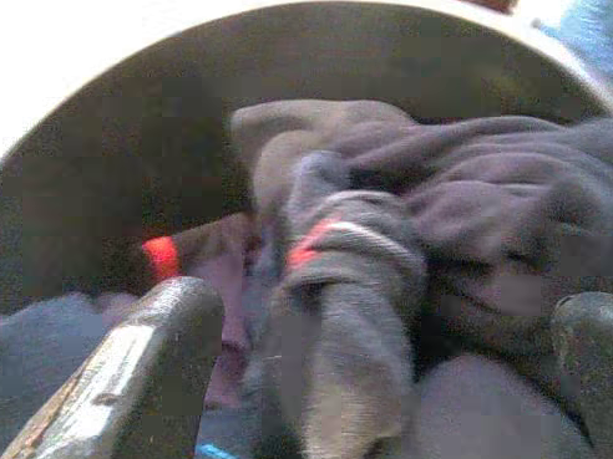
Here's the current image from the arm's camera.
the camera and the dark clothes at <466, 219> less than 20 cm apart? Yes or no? yes
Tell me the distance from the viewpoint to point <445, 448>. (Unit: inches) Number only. 4.9
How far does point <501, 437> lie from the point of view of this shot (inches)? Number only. 4.7
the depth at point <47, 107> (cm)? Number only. 23.3
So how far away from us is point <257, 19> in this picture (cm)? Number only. 26.3
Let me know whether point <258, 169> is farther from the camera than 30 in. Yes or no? no
